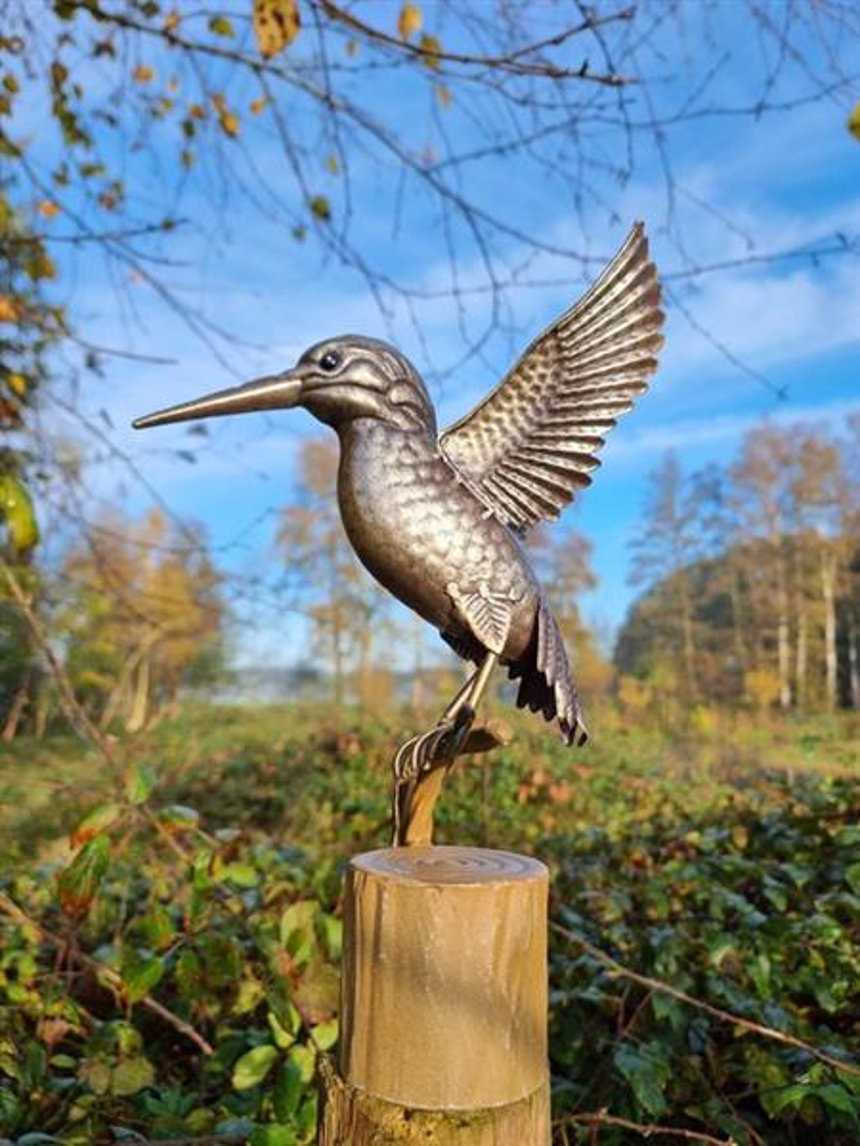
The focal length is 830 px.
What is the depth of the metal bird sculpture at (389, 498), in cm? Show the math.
Edge pixels: (140, 429), (642, 223)
True size: about 24.9 cm
Size in pixels = sqrt((642 - 140)^2 + (429 - 223)^2) = 543 px
Depth = focal length * true size / size in pixels = 830 * 24.9 / 543 = 38.1 cm
